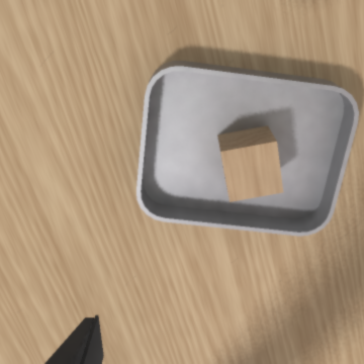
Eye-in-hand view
So how far away from us is the block located at [251, 163] in this picture? Measure in centimetres. Roughly 30.8 cm.
How far should you strafe to line up with the block located at [251, 163]? Measure in centimetres. It comes to 2.3 cm right.
